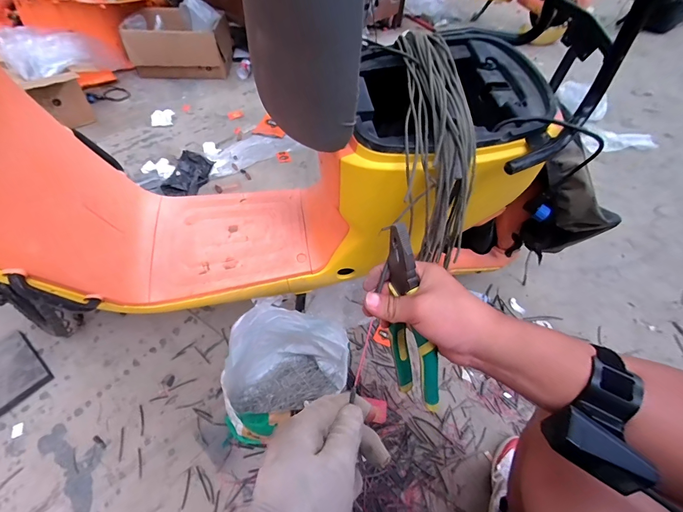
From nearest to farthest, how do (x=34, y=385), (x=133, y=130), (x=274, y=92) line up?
(x=274, y=92) → (x=34, y=385) → (x=133, y=130)

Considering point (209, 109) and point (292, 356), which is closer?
point (292, 356)

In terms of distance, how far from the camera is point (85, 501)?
651 mm

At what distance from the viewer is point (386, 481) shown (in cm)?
69.0

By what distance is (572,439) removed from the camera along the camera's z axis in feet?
0.790

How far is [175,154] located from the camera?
1.359 metres

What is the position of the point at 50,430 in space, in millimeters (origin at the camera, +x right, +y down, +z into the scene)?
(-639, 383, 721)

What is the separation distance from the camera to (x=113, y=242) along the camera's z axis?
2.042 feet

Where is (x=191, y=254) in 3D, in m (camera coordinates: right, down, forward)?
(-0.330, -0.003, 0.720)

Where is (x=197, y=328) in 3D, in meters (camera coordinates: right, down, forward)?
(-0.388, 0.197, 0.888)

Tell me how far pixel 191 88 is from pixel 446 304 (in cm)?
200.7

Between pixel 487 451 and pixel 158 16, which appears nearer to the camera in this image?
pixel 487 451

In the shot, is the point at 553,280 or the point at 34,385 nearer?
the point at 34,385

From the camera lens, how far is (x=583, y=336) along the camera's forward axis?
3.102 ft

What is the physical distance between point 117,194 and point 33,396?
1.705ft

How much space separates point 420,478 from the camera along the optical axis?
701mm

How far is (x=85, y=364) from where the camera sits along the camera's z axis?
0.814 metres

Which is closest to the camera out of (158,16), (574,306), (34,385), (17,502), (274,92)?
(274,92)

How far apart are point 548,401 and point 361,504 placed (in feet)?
1.791

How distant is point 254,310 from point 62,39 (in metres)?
1.639

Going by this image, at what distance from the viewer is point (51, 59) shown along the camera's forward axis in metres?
1.361

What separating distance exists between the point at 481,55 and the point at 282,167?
3.081 ft

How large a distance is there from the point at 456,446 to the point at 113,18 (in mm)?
2453
